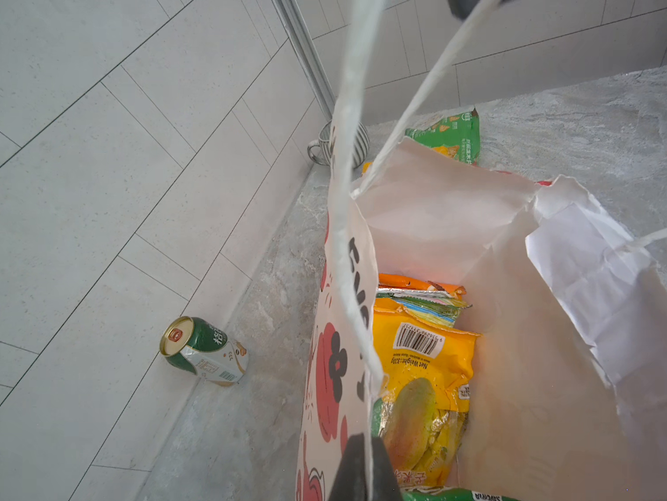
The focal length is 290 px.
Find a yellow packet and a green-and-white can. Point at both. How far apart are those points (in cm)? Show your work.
Yellow packet: pixel (425, 352), depth: about 29.6 cm
Green-and-white can: pixel (196, 347), depth: about 38.5 cm
Difference across the image: about 27.9 cm
Depth difference = 38.5 - 29.6 = 8.9 cm
Total distance = sqrt(difference across the image^2 + depth difference^2) = sqrt(27.9^2 + 8.9^2) = 29.3 cm
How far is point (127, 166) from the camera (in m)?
0.412
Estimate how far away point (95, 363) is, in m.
0.395
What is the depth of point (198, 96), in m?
0.491
